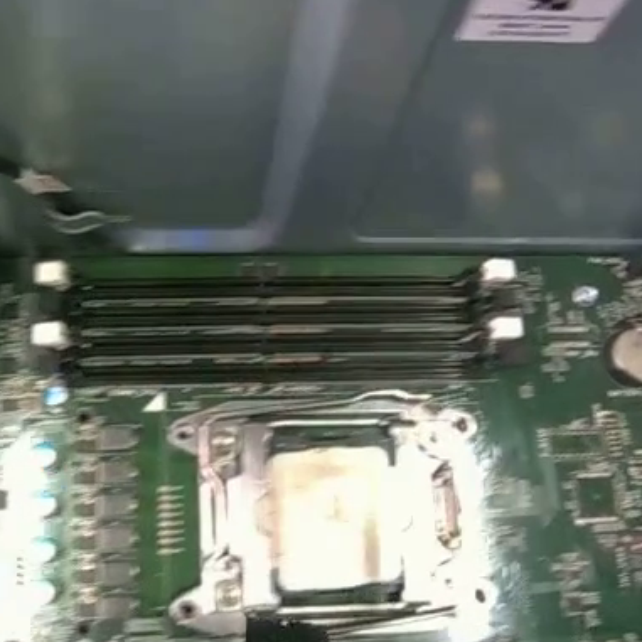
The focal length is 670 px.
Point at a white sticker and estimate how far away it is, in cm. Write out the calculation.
Location: (509, 12)
Endpoints: (467, 13), (615, 13)
Apparent span = 615 - 467 = 148 px
Actual span ≈ 3.1 cm
Distance from the camera = focal length · actual span / apparent span = 670 · 3.1 / 148 = 14.0 cm
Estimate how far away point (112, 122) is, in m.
0.169
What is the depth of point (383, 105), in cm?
16.3
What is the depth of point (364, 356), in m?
0.232
